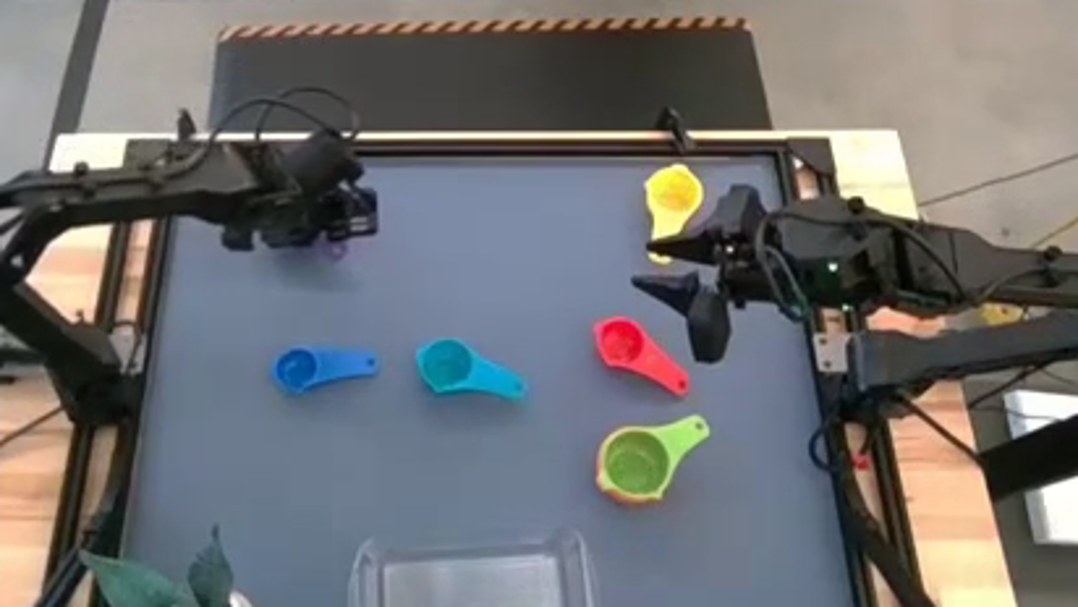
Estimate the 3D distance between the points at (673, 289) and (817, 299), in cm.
12.4
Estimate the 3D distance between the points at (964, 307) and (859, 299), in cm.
8.2
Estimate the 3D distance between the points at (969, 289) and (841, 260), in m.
0.119
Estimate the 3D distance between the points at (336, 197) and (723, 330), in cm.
48.3
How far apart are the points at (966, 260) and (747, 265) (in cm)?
17.4
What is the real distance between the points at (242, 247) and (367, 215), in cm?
16.2
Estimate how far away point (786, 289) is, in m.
0.740
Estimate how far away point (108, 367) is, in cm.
91.4
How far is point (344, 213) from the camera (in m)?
0.981
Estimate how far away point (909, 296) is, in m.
0.678
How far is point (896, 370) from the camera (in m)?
0.883
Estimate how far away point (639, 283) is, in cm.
81.2
